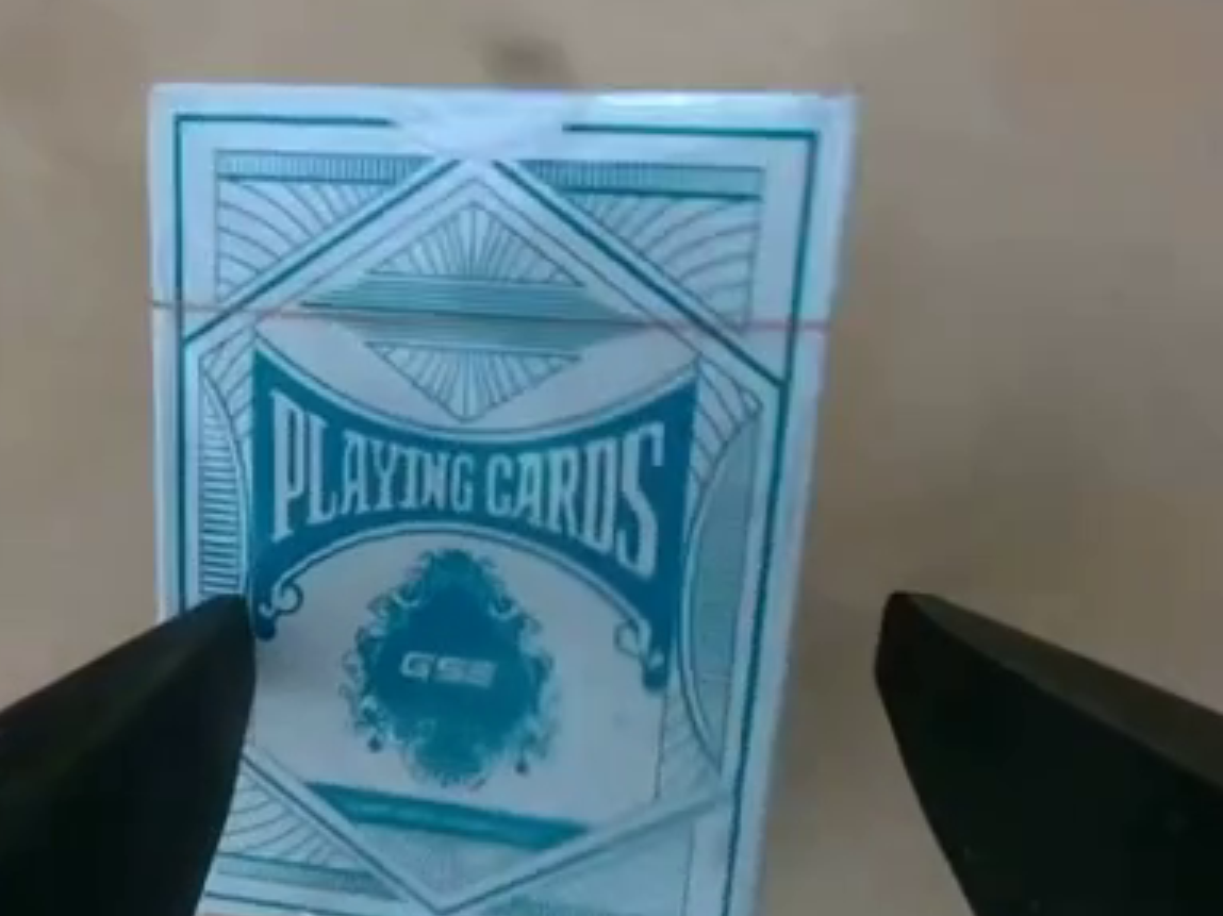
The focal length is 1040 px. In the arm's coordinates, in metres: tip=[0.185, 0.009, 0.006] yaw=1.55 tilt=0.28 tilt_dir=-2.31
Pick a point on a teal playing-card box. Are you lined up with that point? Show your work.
Teal playing-card box: pixel (493, 486)
Spot straight below the gripper: (564, 632)
Offset right in the picture: about -0.006 m
Offset up in the picture: about 0.017 m
Picture right, in the arm's axes = (cos(yaw), sin(yaw)) = (cos(1.55), sin(1.55)) = (0.021, 1.000)
Picture up, in the arm's axes = (-sin(yaw), cos(yaw)) = (-1.000, 0.021)
Move = offset right * picture right + offset up * picture up = -0.006 * (0.021, 1.000) + 0.017 * (-1.000, 0.021) = (-0.017, -0.006) m
New position = tip + move = (0.185, 0.009) + (-0.017, -0.006) = (0.168, 0.003) m
Length of the move = sqrt((-0.017)^2 + (-0.006)^2) = 0.018 m
Lined up (within 0.02 m)? 0.018 < 0.02, so yes
